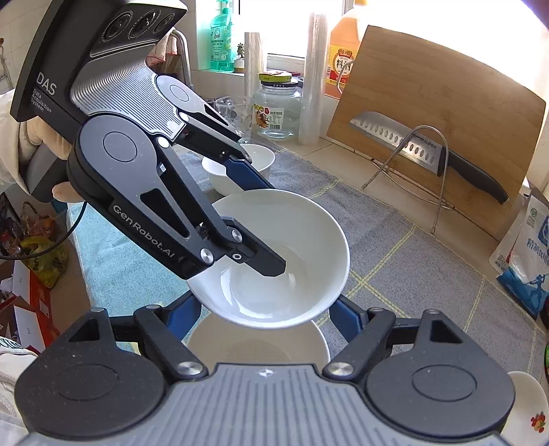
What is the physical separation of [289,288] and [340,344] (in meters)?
0.118

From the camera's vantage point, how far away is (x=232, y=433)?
0.036 metres

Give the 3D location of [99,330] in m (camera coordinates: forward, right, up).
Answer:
(0.065, -0.053, -0.031)

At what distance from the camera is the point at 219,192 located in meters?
0.391

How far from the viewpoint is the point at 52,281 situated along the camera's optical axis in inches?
46.40

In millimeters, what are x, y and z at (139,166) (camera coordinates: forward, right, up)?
(99, -54, 29)

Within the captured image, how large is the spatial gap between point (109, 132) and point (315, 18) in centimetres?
47.8

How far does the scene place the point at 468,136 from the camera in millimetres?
281

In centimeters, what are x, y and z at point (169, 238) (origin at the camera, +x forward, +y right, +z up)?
(9.8, -3.9, -0.2)

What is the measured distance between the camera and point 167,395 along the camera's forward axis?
4.5cm

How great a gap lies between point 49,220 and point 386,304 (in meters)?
2.038

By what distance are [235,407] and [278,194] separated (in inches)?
5.98

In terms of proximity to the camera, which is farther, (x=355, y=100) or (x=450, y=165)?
(x=355, y=100)

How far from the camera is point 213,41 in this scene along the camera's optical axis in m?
0.707

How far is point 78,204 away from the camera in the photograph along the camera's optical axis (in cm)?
38.6

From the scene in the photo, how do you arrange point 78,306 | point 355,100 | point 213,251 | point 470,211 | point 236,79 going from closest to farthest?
1. point 213,251
2. point 470,211
3. point 355,100
4. point 236,79
5. point 78,306

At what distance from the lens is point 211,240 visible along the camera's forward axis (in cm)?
12.3

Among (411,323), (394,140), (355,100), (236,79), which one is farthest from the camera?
(236,79)

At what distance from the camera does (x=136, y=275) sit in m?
0.289

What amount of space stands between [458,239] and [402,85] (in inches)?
11.04

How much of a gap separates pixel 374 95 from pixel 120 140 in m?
0.429

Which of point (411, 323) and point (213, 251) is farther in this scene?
point (213, 251)

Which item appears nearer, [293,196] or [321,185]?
[293,196]
